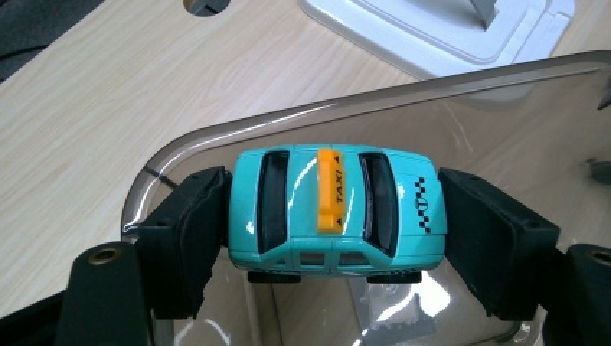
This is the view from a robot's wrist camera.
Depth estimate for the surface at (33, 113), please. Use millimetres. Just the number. 280
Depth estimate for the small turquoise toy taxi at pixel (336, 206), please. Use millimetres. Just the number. 81
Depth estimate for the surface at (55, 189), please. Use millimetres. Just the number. 255
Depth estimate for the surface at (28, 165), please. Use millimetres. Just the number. 263
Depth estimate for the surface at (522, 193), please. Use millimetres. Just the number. 247
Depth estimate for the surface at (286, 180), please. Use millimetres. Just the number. 87
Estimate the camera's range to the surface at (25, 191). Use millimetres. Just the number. 255
